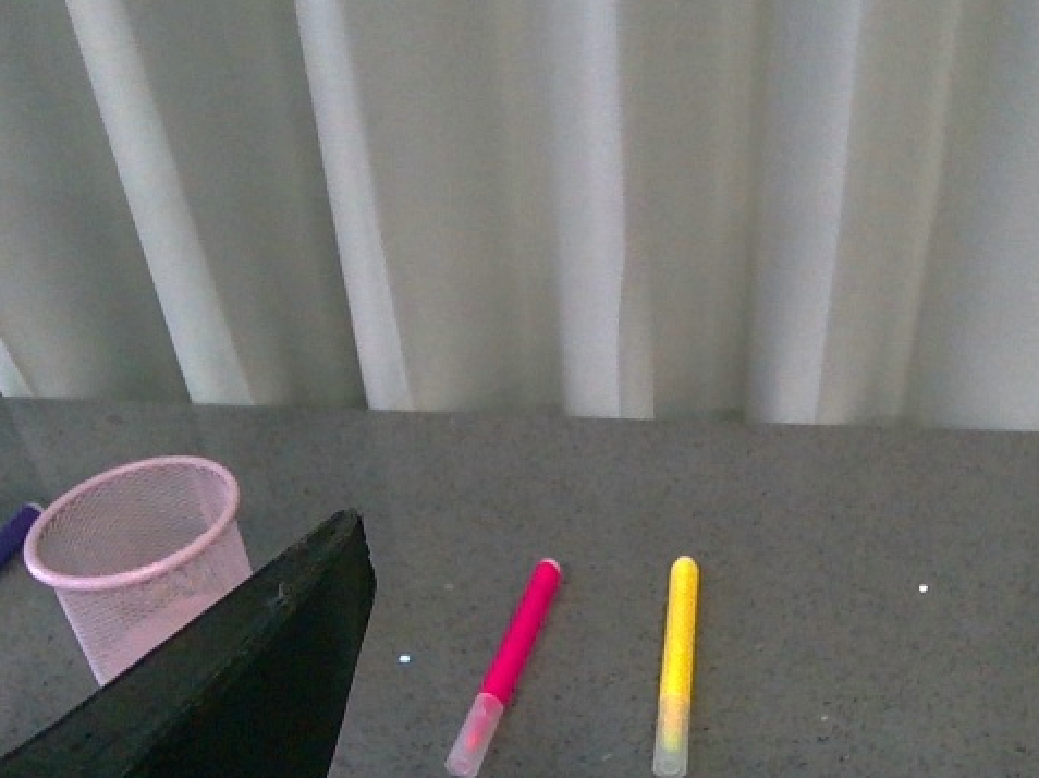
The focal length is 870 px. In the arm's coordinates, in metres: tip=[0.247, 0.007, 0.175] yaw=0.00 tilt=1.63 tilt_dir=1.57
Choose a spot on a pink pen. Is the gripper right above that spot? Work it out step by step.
Pink pen: pixel (462, 761)
Going straight down, the gripper lands: below the image
Gap right in the image ~ -0.098 m
Gap up in the image ~ 0.187 m
Image right, in the arm's axes = (cos(yaw), sin(yaw)) = (cos(0.00), sin(0.00)) = (1.000, 0.000)
Image up, in the arm's axes = (-sin(yaw), cos(yaw)) = (0.000, 1.000)
Move = gap right * image right + gap up * image up = -0.098 * (1.000, 0.000) + 0.187 * (0.000, 1.000) = (-0.098, 0.187) m
Target = tip + move = (0.247, 0.007) + (-0.098, 0.187) = (0.149, 0.194) m
Length of the move = sqrt((-0.098)**2 + 0.187**2) = 0.211 m
Lined up (within 0.02 m)? 0.211 >= 0.02, so no
